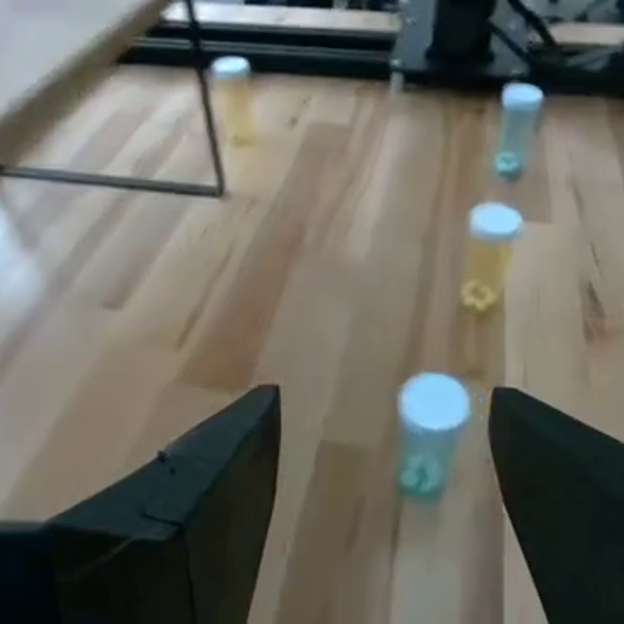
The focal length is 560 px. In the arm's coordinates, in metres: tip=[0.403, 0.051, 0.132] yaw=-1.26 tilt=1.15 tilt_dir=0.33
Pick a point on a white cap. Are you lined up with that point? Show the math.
White cap: pixel (432, 396)
Going straight down, the gripper lands: below the image
Error right in the image ≈ 0.020 m
Error up in the image ≈ 0.069 m
Image right, in the arm's axes = (cos(yaw), sin(yaw)) = (cos(-1.26), sin(-1.26)) = (0.306, -0.952)
Image up, in the arm's axes = (-sin(yaw), cos(yaw)) = (0.952, 0.306)
Move = error right * image right + error up * image up = 0.020 * (0.306, -0.952) + 0.069 * (0.952, 0.306) = (0.072, 0.002) m
Goal = tip + move = (0.403, 0.051) + (0.072, 0.002) = (0.475, 0.053) m
Distance to move = sqrt(0.072^2 + 0.002^2) = 0.072 m
Lined up (within 0.02 m)? 0.072 >= 0.02, so no
